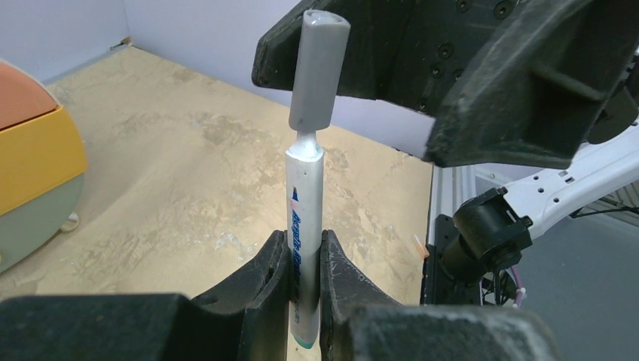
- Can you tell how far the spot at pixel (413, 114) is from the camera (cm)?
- Looks like 66 centimetres.
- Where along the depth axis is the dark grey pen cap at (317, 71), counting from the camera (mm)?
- The depth is 86 millimetres.
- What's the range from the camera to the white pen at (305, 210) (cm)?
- Looks like 11 centimetres.
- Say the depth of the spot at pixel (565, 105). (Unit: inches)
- Close to 4 inches.
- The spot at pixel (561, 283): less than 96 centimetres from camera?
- Yes
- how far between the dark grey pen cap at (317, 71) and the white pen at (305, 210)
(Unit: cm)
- roughly 4 centimetres
